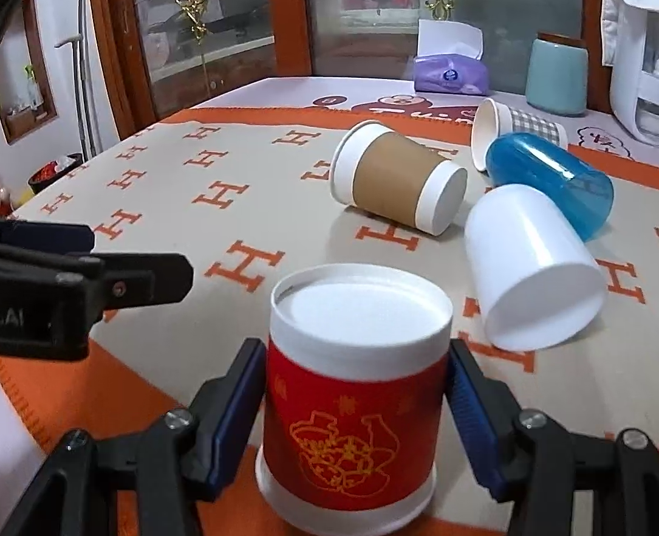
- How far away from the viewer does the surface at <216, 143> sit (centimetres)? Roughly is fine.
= 46
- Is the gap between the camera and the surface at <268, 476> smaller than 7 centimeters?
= no
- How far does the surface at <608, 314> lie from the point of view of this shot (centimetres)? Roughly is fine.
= 18
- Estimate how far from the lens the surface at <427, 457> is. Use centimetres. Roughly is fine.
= 11
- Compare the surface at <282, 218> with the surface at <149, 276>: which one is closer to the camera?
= surface at <149, 276>
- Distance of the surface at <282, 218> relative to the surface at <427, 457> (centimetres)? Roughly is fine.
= 23
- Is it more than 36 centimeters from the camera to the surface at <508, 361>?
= no
